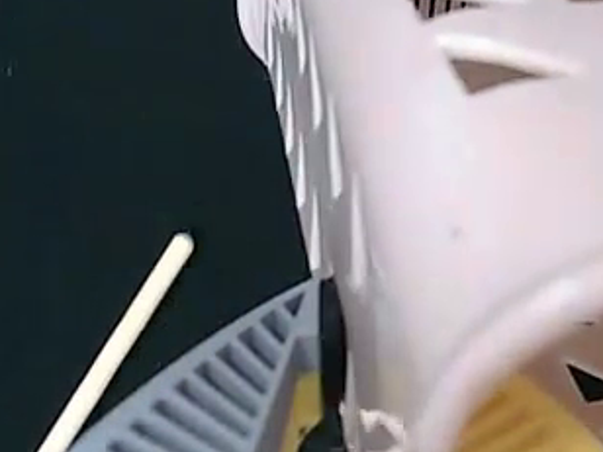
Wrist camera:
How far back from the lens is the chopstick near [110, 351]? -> 23.6 centimetres
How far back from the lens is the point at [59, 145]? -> 23.1 centimetres
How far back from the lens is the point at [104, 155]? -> 23.2 centimetres
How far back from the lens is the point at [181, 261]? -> 23.5 centimetres
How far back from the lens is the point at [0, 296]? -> 23.3 centimetres
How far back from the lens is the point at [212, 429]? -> 9.9 centimetres
